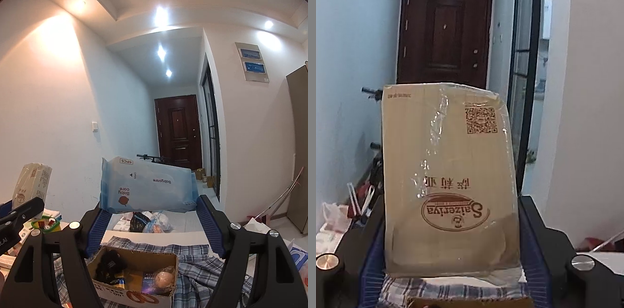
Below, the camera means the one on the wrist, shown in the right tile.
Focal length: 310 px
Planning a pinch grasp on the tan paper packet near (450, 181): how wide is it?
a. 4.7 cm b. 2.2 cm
a
